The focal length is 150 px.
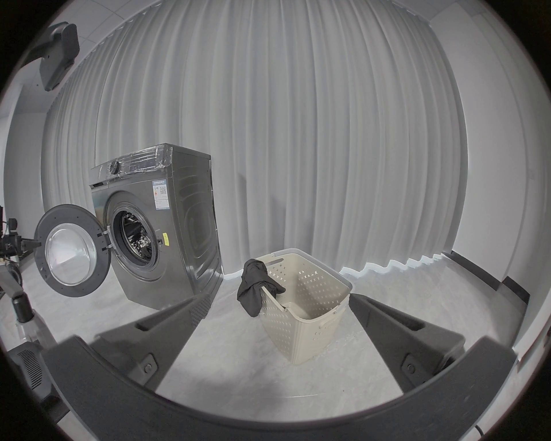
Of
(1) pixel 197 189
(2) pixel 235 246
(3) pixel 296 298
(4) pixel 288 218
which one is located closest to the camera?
(1) pixel 197 189

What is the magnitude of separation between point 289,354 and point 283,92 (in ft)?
4.136

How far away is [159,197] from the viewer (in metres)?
0.460

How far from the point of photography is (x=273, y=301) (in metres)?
0.453

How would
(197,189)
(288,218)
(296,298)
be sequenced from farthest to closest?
1. (288,218)
2. (296,298)
3. (197,189)

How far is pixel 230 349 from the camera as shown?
51.5cm

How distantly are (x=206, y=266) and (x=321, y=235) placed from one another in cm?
72.0

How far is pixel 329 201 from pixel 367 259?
1.923 ft

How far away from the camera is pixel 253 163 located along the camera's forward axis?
2.705 feet

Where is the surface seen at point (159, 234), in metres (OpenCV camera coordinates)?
(-0.475, 0.059, 0.510)

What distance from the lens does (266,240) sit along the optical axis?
39.63 inches

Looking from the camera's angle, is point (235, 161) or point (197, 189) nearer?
point (197, 189)

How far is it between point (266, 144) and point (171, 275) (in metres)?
0.857

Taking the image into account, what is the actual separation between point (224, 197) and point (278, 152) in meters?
0.429

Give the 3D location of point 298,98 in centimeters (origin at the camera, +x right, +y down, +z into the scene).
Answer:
(12.9, -69.4, 70.0)

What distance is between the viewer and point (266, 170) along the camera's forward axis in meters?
0.874

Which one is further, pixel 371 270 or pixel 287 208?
pixel 371 270

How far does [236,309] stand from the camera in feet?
2.491

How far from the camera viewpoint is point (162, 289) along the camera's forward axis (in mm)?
589

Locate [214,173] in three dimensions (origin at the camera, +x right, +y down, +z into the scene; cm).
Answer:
(-37.1, -27.8, 82.7)

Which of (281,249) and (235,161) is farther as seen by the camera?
(281,249)

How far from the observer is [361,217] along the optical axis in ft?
2.995

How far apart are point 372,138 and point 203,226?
1.122 metres
